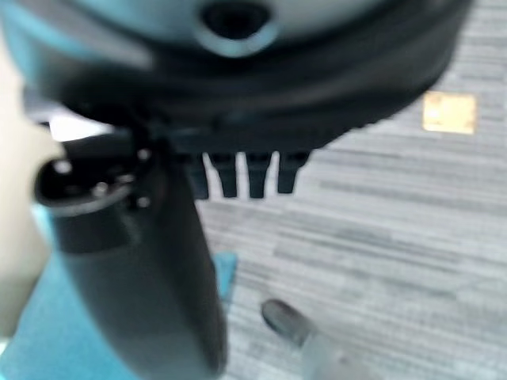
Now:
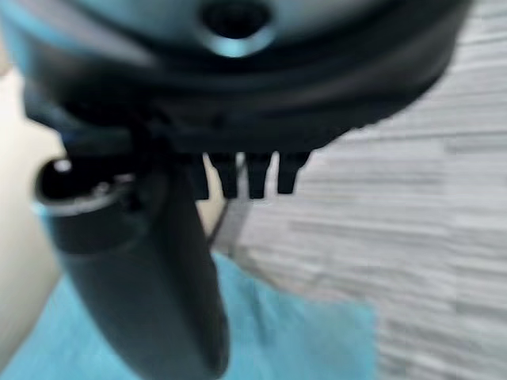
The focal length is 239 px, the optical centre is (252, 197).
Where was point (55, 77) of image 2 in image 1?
on the gripper
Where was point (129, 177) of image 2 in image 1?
on the gripper
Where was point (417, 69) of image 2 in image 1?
on the gripper
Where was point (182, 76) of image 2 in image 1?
on the gripper
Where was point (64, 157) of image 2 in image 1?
on the gripper
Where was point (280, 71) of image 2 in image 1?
on the gripper
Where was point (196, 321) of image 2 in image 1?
on the gripper
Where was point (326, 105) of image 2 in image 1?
on the gripper
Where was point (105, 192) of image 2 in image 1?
on the gripper
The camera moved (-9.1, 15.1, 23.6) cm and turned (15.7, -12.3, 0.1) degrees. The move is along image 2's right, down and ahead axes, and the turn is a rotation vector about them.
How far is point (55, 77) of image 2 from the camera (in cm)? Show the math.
Same point in image 1: it moves with the camera, so can't triangulate
Depth by eye ≈ 4.8 cm
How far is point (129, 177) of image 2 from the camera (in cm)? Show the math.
Same point in image 1: it moves with the camera, so can't triangulate
Depth by eye ≈ 6.8 cm
